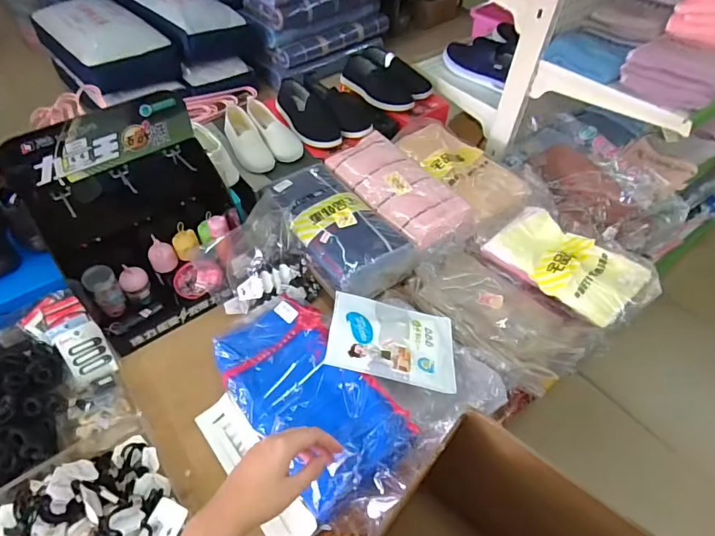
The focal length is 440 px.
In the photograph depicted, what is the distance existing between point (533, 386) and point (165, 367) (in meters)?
0.682

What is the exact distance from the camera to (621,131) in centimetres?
137.7

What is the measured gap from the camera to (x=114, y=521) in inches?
23.51

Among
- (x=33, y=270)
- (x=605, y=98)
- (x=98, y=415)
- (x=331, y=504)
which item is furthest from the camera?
(x=605, y=98)

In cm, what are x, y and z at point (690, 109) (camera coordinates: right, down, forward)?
(66.0, -31.6, 91.8)

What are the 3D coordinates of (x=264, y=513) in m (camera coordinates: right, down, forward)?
(-0.091, 0.239, 0.422)

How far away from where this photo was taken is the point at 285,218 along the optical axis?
904 mm

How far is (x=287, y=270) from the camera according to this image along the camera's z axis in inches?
36.14

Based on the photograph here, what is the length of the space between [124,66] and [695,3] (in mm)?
2518

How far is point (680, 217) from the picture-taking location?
101.2 centimetres

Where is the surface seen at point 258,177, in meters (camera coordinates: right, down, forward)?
(-0.239, -0.216, 1.038)

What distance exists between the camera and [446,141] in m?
1.205

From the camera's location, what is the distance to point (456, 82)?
53.05 inches

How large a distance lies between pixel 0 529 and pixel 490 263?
98.6cm

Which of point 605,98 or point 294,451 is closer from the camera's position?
point 294,451

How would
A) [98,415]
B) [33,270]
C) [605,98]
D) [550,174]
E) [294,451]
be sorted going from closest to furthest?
[294,451] → [98,415] → [33,270] → [605,98] → [550,174]

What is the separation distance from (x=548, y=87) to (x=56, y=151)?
1.058m

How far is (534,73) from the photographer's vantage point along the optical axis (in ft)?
3.591

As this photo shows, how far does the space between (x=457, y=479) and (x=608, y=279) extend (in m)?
0.523

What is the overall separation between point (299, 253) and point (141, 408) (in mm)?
421

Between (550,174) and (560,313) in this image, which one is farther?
(550,174)

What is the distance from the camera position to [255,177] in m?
1.039

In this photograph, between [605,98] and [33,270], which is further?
[605,98]
